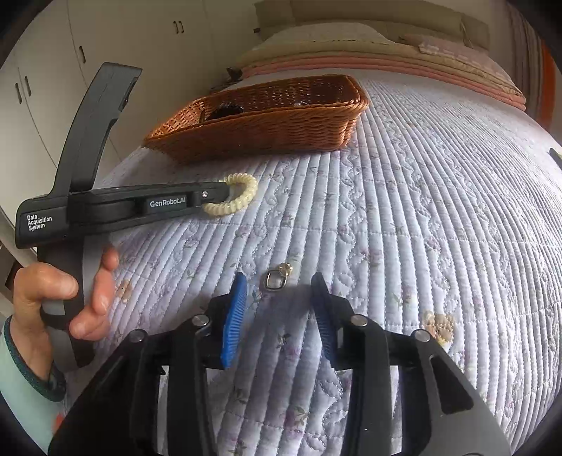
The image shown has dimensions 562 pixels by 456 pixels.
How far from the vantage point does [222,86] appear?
1.454 metres

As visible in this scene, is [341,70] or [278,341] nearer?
[278,341]

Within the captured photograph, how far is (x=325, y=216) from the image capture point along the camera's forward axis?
0.531 feet

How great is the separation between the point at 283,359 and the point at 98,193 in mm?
124

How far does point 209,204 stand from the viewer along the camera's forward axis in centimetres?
18.2

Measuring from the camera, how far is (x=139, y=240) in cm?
18.6

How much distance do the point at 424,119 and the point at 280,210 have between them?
315 millimetres

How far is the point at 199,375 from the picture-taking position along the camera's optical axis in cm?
5.1

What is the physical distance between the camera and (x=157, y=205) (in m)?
0.102

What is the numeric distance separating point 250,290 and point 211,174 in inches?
6.34

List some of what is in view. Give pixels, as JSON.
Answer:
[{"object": "white cabinet", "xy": [41, 81]}, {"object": "small gold ring", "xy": [273, 279]}]

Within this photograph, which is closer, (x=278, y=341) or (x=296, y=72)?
(x=278, y=341)

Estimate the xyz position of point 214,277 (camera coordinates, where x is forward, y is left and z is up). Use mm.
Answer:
(144, 45, -34)

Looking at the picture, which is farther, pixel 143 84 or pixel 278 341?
pixel 143 84

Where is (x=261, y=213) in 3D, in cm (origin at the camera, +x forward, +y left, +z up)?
(17.7, 1.5, 1.2)

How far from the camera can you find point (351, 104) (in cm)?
16.2

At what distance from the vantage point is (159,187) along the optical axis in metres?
0.102

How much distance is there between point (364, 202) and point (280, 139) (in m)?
0.113
